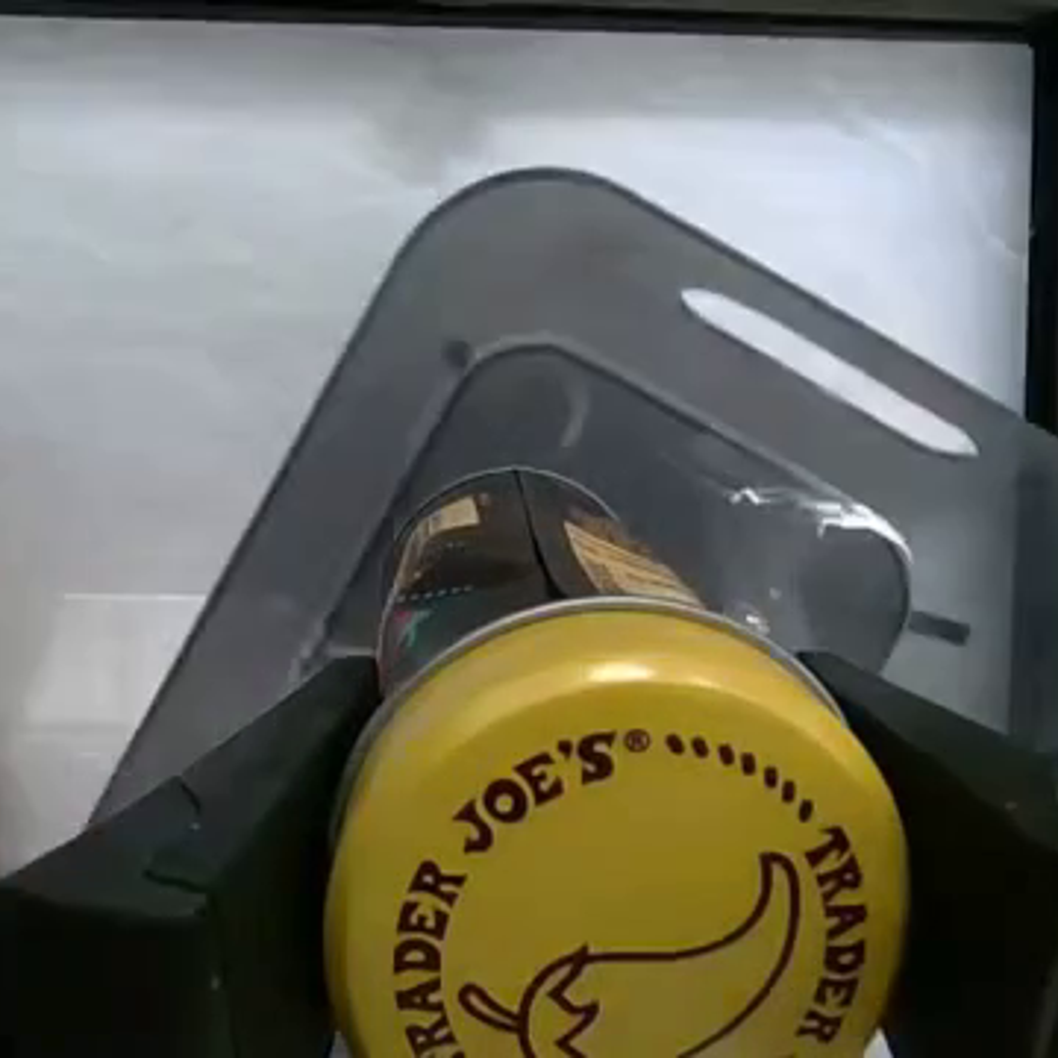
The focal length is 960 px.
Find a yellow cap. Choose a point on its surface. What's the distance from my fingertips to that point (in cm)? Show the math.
Where the fingertips would meet: at (601, 694), depth ≈ 10.9 cm
Yellow cap: at (621, 865), depth ≈ 6.9 cm
Forward = object depth − fingertip depth = 6.9 − 10.9 = -4.0 cm
Right of the fingertips ≈ -0.2 cm
Down from the fingertips ≈ 0.6 cm
Total distance = √(forward² + right² + down²) = √((-4.0)² + (-0.2)² + 0.6²) = 4.0 cm
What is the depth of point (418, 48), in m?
0.222
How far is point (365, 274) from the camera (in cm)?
22.4
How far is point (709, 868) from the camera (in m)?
0.070
